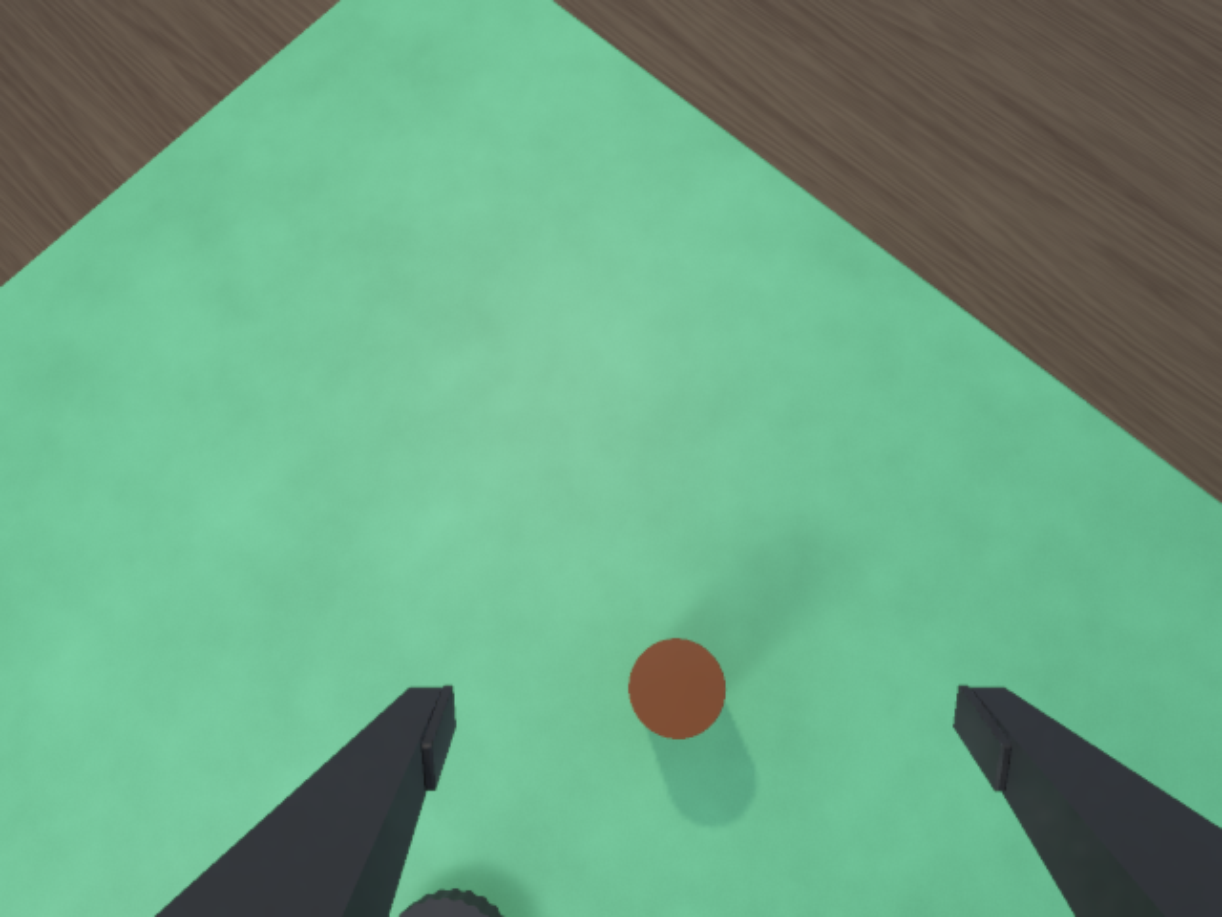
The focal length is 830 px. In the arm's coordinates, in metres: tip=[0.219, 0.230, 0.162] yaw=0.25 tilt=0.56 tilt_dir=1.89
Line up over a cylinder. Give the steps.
Cylinder: at (676, 688)
Going straight down, the gripper lands at: (683, 696)
Offset right in the picture ≈ -0.002 m
Offset up in the picture ≈ 0.001 m
Picture right, in the arm's axes = (cos(yaw), sin(yaw)) = (cos(0.25), sin(0.25)) = (0.969, 0.247)
Picture up, in the arm's axes = (-sin(yaw), cos(yaw)) = (-0.247, 0.969)
Move = offset right × picture right + offset up × picture up = -0.002 × (0.969, 0.247) + 0.001 × (-0.247, 0.969) = (-0.002, 0.000) m
New position = tip + move = (0.219, 0.230) + (-0.002, 0.000) = (0.217, 0.230) m
Distance to move = √((-0.002)² + 0.000²) = 0.002 m
Lined up before moving (within 0.02 m)? 0.002 < 0.02, so yes
